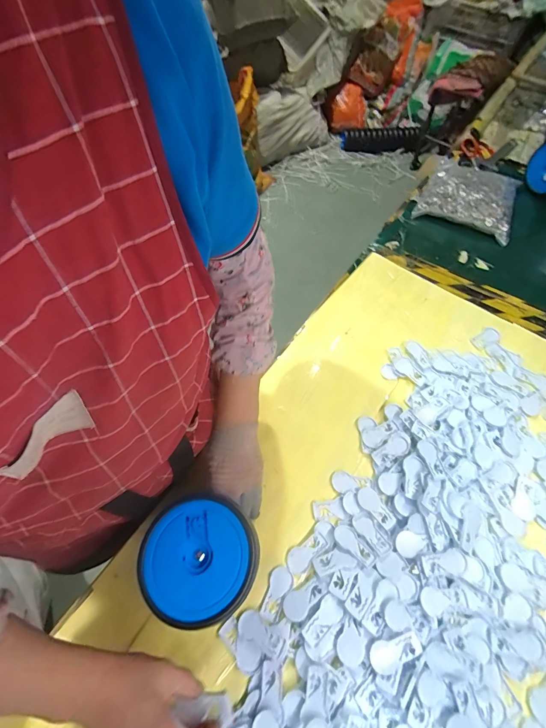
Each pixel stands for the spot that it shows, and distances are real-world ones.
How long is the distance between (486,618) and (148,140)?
2.054 ft

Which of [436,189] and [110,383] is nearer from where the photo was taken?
[110,383]

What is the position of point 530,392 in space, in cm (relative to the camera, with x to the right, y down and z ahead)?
(46.7, 5.2, 59.8)

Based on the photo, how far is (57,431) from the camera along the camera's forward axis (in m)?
0.239

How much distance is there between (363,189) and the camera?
2.082m

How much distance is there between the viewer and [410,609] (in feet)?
1.395

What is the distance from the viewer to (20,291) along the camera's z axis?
159 mm

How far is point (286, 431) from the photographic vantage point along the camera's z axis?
22.36 inches

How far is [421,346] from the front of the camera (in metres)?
0.652

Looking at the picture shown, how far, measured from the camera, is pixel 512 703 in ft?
1.302

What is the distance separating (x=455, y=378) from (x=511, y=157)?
2.809 feet

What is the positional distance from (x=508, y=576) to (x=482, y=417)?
23.0 cm

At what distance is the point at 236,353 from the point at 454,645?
459 mm

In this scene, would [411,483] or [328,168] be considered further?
[328,168]

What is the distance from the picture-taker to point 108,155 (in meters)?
0.173

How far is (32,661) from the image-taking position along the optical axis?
280mm

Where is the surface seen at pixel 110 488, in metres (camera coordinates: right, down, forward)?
(-0.147, 0.112, 0.297)

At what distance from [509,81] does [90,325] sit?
1851 mm

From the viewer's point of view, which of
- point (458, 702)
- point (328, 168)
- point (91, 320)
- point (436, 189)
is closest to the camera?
point (91, 320)

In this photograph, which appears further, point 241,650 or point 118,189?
point 241,650

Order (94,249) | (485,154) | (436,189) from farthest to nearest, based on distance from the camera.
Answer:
(485,154) → (436,189) → (94,249)

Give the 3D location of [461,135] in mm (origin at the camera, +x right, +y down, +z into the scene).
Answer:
(617, -749, 1081)

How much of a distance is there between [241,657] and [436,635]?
24.8 cm
